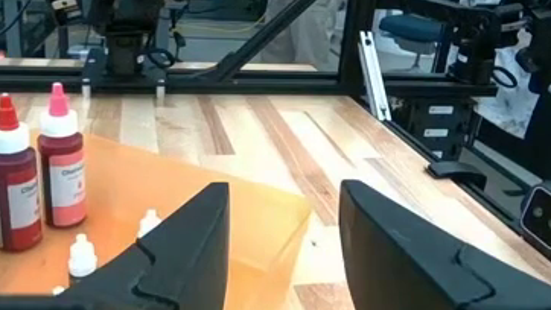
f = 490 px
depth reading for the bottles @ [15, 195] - 0.358 meters
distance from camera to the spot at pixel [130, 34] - 0.706 meters
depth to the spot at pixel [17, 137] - 0.345 meters
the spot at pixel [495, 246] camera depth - 0.462 meters
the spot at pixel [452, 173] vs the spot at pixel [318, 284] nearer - The spot at pixel [318, 284]
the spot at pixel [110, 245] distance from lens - 0.401 meters
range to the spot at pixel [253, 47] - 0.772 meters
